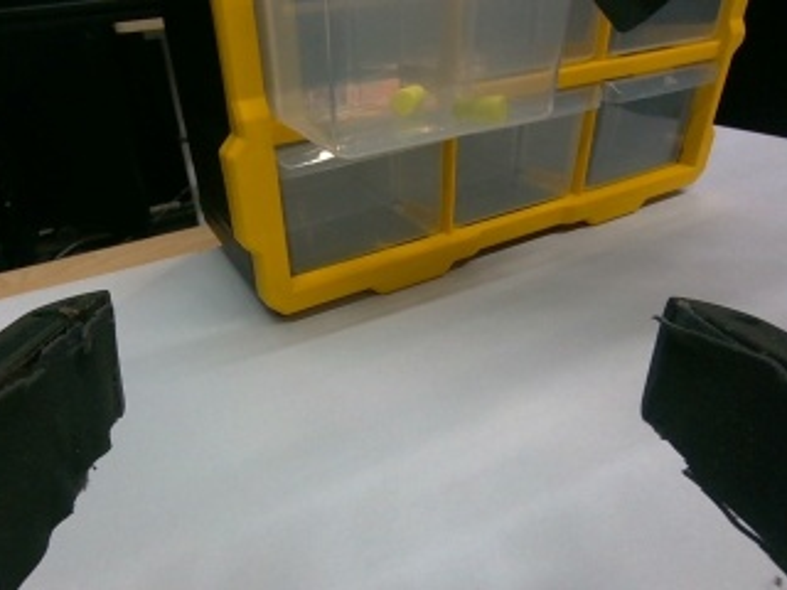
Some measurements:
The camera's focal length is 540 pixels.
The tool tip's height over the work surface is 119 mm.
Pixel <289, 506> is 0 mm above the work surface.
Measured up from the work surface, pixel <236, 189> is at 92 mm.
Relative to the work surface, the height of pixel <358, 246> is 35 mm.
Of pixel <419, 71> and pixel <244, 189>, pixel <244, 189> is lower.
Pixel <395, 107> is 133 mm above the work surface.
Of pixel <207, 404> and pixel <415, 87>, pixel <415, 87> is higher.
